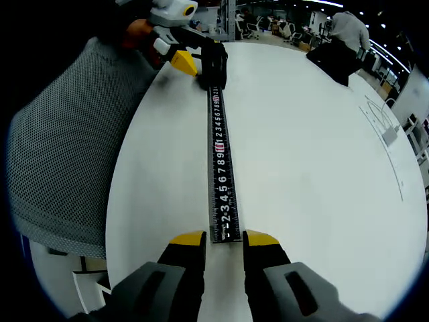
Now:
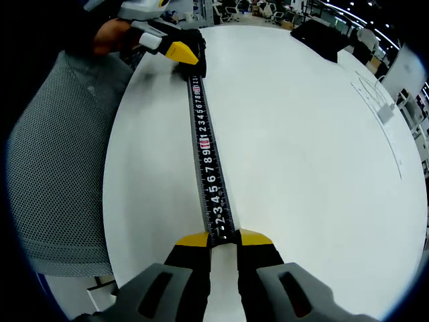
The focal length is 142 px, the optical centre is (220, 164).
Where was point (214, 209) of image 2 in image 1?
[222, 207]
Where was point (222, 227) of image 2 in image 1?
[227, 225]
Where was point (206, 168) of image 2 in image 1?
[219, 169]
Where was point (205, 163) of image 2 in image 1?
[218, 164]
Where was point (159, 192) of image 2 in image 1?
[169, 188]
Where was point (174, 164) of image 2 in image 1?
[187, 164]
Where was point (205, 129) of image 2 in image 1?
[221, 134]
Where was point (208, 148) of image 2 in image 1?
[222, 152]
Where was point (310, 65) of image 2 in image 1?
[321, 87]
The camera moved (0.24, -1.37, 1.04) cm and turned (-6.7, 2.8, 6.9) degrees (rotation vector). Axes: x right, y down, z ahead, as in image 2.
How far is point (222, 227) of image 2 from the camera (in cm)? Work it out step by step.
Match in image 1: (227, 225)
Lens distortion: too large to triangulate
Estimated depth ≈ 11.5 cm
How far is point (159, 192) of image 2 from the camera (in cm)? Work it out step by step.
Match in image 1: (169, 188)
Lens distortion: too large to triangulate
Estimated depth ≈ 14.2 cm
